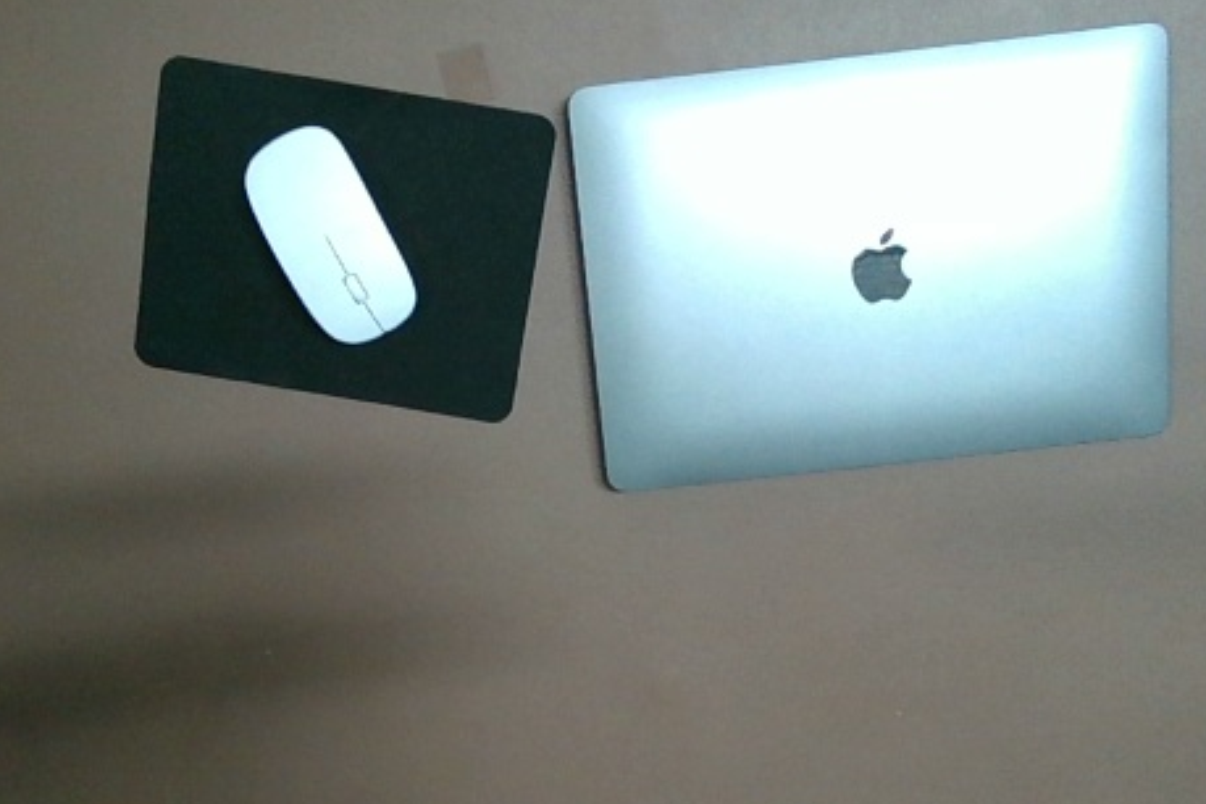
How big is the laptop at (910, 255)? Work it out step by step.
Actual size ≈ 30.4 cm
Edges: (588, 292), (1167, 227)
Apparent size = sqrt((1167 - 588)^2 + (292 - 227)^2) = 583 px
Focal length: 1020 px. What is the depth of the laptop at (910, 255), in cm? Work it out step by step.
Depth = focal length * actual size / apparent size = 1020 * 30.4 / 583 = 53.2 cm
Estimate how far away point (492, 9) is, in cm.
51.6
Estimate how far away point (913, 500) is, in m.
0.559
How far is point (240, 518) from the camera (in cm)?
56.8
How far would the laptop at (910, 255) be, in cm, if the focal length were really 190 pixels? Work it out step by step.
Depth = focal length * actual size / apparent size = 190 * 30.4 / 583 = 9.9 cm
